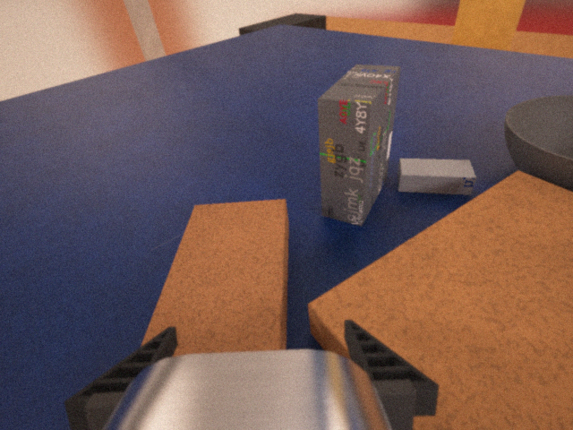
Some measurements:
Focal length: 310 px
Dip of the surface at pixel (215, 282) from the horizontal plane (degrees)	0°
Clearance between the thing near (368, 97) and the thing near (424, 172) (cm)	1.0 centimeters
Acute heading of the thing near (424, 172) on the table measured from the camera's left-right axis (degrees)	13°
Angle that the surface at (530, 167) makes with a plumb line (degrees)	28°
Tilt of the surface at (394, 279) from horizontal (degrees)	0°
